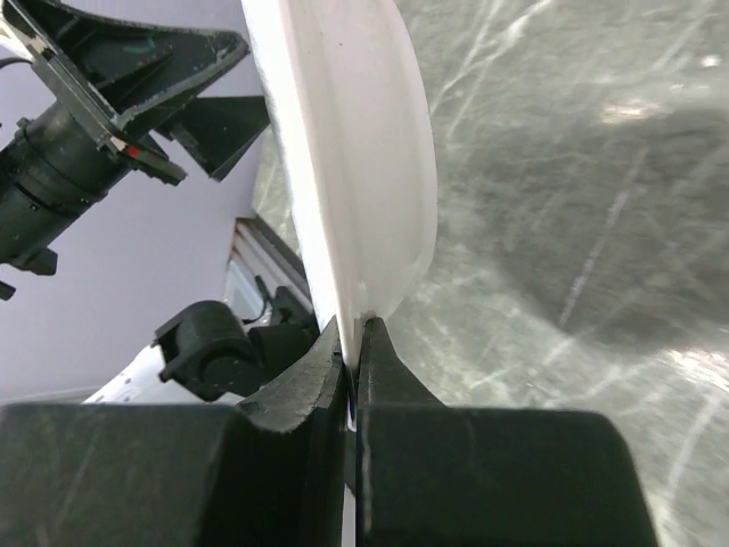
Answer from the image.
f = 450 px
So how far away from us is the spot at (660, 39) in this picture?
The camera is 21.8 cm from the spot at (660, 39).
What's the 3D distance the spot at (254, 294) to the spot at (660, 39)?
Best guess: 53.5 cm.
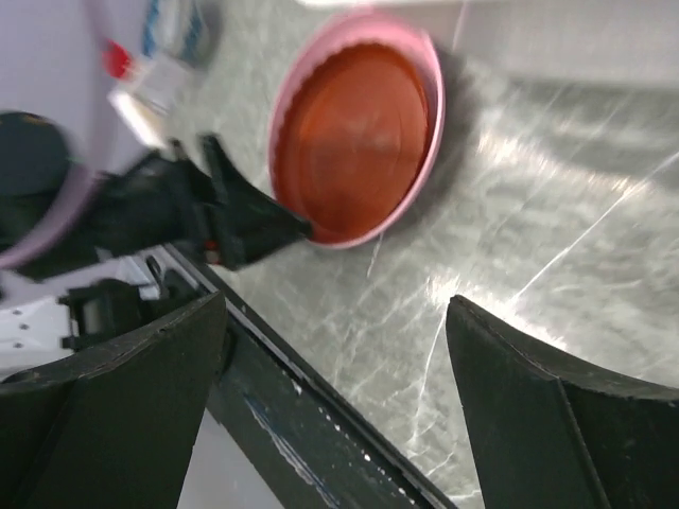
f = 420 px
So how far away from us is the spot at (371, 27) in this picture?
The camera is 34.6 cm from the spot at (371, 27).
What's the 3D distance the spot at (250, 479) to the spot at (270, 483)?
Best guess: 3.9 cm.
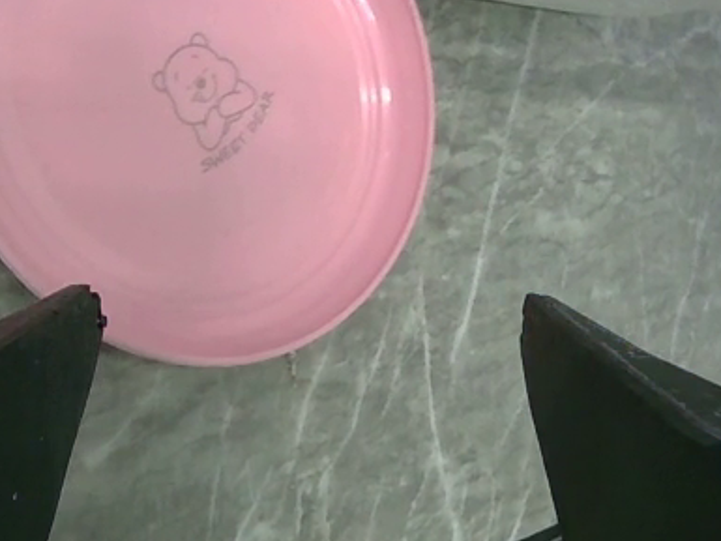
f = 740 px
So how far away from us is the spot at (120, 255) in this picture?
The camera is 25.8 cm from the spot at (120, 255).
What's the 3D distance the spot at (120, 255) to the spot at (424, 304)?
Best guess: 15.6 cm.
